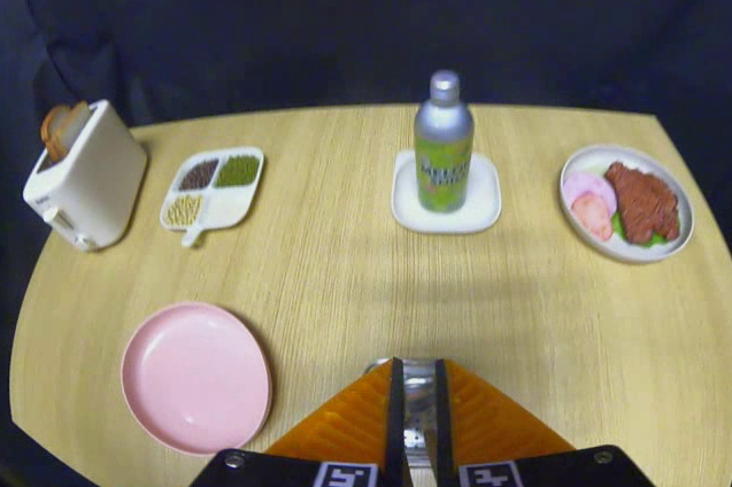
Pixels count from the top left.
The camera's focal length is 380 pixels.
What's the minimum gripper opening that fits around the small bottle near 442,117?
Best guess: 5.6cm.
